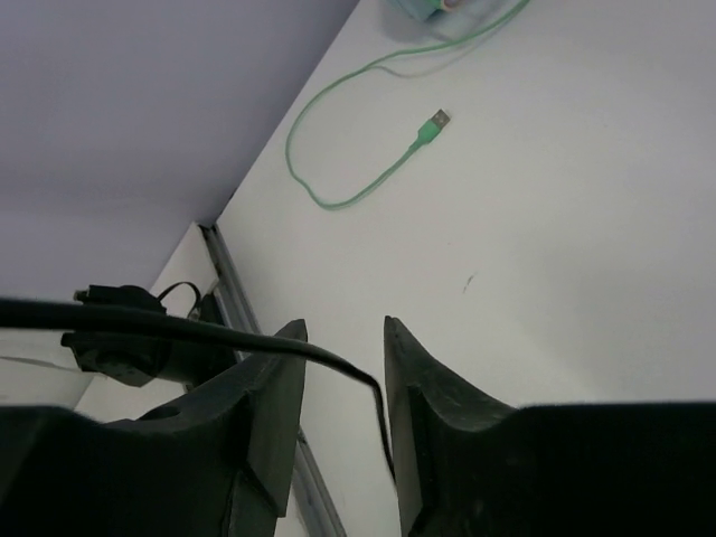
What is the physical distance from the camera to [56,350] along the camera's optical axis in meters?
0.409

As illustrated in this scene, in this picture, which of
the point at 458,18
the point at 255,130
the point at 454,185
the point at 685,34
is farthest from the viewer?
the point at 255,130

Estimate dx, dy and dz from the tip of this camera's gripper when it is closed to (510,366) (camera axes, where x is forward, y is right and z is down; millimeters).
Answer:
(113, 95, 37)

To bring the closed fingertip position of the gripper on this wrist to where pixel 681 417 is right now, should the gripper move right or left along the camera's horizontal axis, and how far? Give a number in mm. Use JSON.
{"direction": "right", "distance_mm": 29}

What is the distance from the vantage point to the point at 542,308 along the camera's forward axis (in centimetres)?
26.1

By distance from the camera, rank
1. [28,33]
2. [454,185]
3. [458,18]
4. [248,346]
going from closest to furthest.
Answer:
[248,346], [454,185], [458,18], [28,33]

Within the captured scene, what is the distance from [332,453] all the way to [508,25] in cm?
37.3

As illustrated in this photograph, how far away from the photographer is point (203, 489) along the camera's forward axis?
0.066m

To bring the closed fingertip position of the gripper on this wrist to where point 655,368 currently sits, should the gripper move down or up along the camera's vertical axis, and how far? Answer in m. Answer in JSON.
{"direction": "down", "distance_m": 0.027}

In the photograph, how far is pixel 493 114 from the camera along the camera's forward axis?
0.340 m

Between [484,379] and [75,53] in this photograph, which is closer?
[484,379]

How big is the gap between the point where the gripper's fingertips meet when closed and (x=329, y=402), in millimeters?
230

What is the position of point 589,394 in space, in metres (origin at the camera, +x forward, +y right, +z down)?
(0.227, 0.118, 0.063)

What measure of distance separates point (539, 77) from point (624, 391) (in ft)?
0.742

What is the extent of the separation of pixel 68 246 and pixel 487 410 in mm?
744

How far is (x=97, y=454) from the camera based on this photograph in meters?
0.043

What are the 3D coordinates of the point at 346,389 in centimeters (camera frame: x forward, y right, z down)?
(35.2, -1.1, 9.4)

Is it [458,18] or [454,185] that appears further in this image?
[458,18]

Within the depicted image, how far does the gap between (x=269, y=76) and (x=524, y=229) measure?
504 mm

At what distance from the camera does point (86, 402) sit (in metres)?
0.793

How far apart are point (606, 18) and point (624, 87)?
0.209 feet

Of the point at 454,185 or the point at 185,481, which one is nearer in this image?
the point at 185,481

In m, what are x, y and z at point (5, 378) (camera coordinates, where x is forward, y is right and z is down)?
(0.732, -0.595, 0.179)

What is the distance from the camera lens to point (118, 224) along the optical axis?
2.197 feet

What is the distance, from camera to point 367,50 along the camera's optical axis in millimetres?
514

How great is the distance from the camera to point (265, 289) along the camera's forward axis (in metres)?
0.494

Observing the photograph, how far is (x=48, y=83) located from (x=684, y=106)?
65.9 cm
